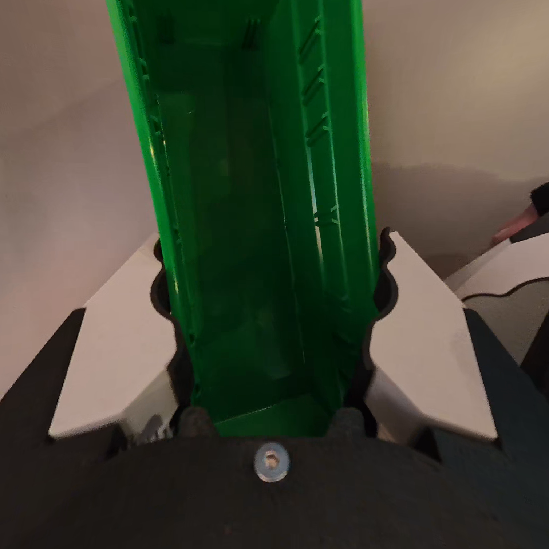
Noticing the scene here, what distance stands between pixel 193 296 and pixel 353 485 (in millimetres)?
160

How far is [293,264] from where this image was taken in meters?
0.206

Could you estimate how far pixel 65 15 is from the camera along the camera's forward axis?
0.191 metres

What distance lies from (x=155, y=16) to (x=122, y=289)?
165 mm

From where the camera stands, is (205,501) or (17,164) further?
(17,164)

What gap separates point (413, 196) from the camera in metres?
0.225

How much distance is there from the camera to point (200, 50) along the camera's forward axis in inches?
7.15

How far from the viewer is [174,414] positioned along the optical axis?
75 millimetres

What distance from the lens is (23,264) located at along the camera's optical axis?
0.210 meters

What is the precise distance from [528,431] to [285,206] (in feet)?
0.546

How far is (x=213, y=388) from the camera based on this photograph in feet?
0.677

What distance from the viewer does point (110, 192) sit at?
0.684ft

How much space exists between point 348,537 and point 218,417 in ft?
0.601

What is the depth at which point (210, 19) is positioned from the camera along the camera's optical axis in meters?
0.164

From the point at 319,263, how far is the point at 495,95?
0.667 feet

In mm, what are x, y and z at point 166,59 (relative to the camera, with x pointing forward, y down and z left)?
(177, -137, 68)

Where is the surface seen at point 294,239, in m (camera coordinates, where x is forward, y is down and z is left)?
(0.196, -0.025, -0.013)

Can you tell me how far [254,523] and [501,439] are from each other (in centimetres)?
4.8

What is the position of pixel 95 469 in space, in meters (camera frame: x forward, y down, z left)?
(0.051, 0.032, 0.030)
